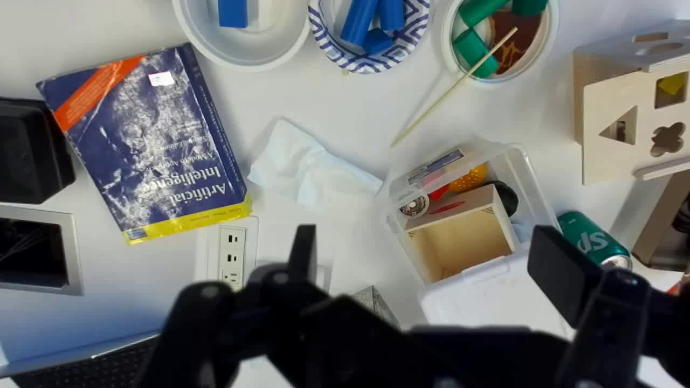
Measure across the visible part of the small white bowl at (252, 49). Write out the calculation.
Real size: about 13.8 cm
Edges: (187, 35), (306, 35)
Size in the image = 306 - 187 = 119 px
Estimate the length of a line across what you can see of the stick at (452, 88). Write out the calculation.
Real size: about 22.3 cm
Edges: (391, 147), (516, 27)
Size in the image = sqrt((516 - 391)^2 + (147 - 27)^2) = 173 px
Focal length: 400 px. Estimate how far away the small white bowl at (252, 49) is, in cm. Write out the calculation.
Depth = focal length * real size / size in the image = 400 * 13.8 / 119 = 46.4 cm
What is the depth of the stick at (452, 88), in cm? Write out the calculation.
Depth = focal length * real size / size in the image = 400 * 22.3 / 173 = 51.6 cm
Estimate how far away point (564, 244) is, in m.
0.139
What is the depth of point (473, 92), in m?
0.565
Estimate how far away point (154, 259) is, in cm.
66.3
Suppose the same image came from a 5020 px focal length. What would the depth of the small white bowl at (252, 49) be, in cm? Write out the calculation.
Depth = focal length * real size / size in the image = 5020 * 13.8 / 119 = 582.2 cm
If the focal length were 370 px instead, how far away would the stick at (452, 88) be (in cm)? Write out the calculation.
Depth = focal length * real size / size in the image = 370 * 22.3 / 173 = 47.7 cm
